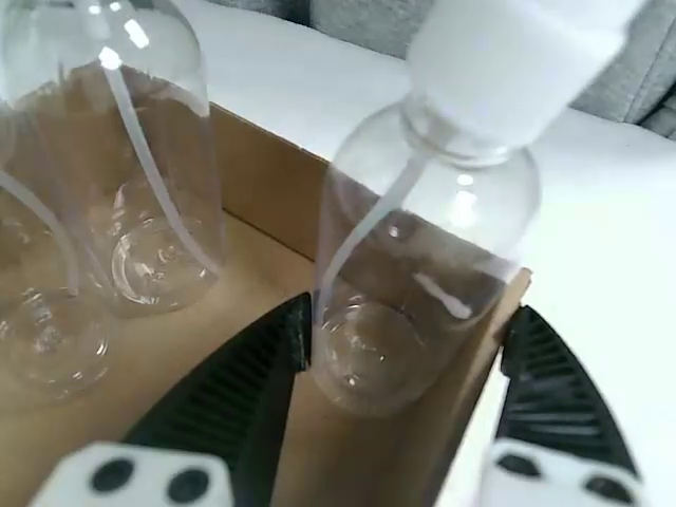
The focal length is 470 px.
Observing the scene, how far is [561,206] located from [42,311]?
226 mm

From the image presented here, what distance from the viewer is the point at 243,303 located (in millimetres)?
176

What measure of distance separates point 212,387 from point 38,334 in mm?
96

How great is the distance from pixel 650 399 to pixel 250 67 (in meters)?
0.248

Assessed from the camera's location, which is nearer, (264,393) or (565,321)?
(264,393)

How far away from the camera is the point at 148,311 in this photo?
0.168 metres

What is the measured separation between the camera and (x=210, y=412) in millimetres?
90

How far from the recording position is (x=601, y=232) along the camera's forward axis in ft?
0.753

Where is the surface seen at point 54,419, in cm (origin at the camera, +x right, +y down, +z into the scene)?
(-8.8, 5.0, 14.3)

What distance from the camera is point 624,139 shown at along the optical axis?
10.79 inches

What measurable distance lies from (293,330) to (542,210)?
0.527ft

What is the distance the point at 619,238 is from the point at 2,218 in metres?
0.267

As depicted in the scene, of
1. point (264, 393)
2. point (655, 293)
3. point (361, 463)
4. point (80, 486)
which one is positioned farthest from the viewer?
point (655, 293)

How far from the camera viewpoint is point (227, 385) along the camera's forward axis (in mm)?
97

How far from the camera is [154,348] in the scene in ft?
0.530

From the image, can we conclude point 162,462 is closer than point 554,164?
Yes

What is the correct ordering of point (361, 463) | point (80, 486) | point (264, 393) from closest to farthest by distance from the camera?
point (80, 486) → point (264, 393) → point (361, 463)

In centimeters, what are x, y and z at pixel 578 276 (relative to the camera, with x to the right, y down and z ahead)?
(10.2, 1.0, 21.2)

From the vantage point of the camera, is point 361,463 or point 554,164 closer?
point 361,463

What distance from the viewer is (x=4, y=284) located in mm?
165

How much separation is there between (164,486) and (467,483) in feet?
0.374

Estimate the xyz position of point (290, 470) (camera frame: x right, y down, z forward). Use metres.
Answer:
(-0.018, 0.066, 0.145)

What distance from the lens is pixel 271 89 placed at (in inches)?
10.15
